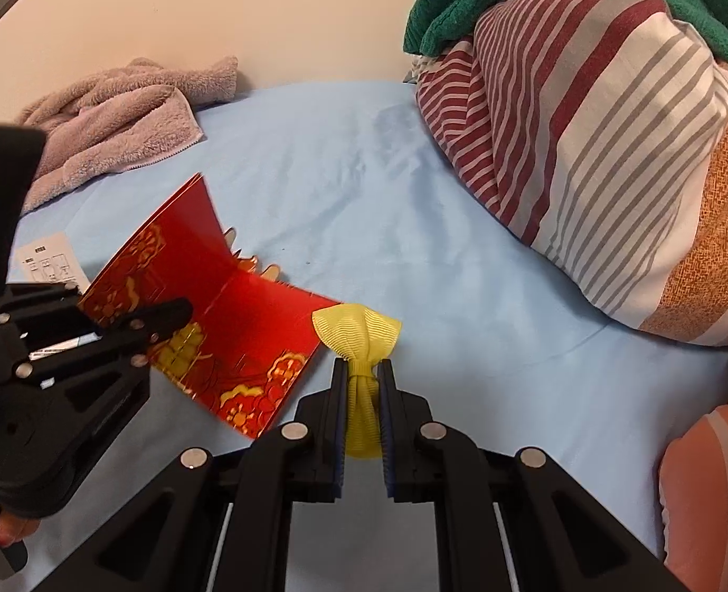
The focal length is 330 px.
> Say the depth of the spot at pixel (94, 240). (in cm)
About 24.1 cm
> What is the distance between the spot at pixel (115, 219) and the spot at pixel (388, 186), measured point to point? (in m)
About 0.280 m
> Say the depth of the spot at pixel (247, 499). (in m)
About 0.051 m
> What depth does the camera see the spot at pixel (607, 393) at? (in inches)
About 6.1 in
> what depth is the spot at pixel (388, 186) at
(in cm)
About 27.1 cm
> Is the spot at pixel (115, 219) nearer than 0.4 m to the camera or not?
Yes
